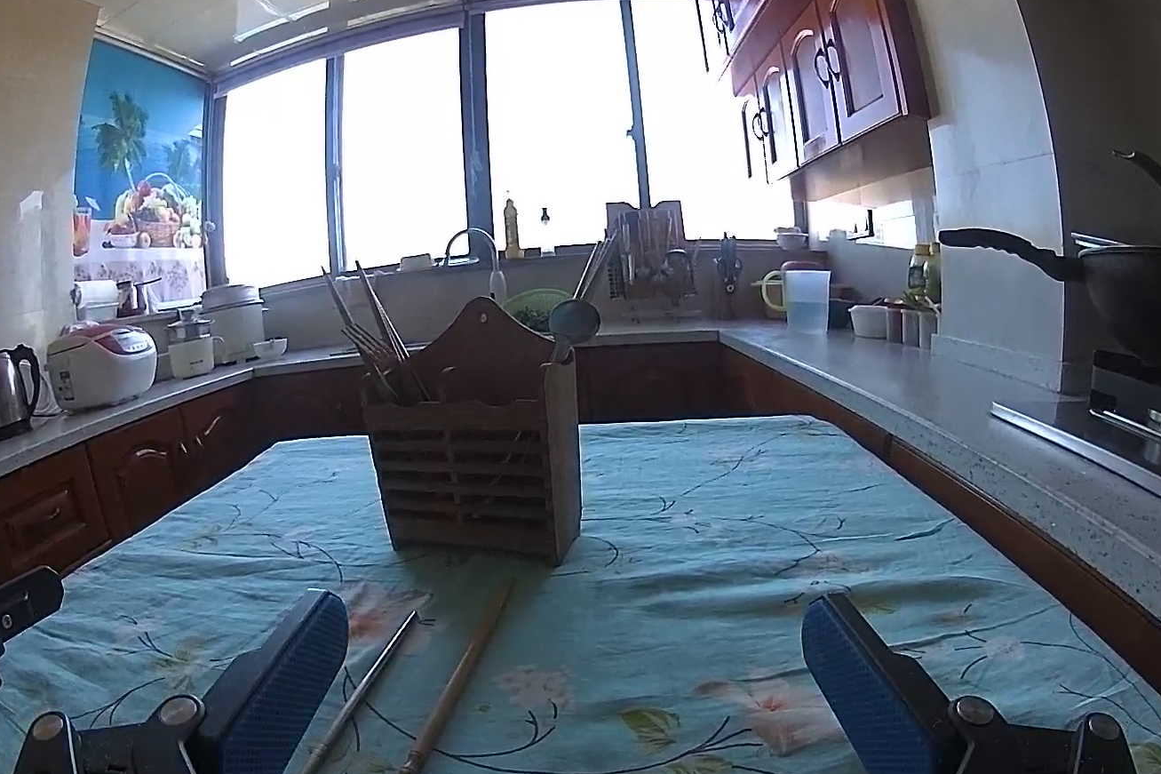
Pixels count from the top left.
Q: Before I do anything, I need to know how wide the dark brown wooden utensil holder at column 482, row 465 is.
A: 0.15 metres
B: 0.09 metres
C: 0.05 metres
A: A
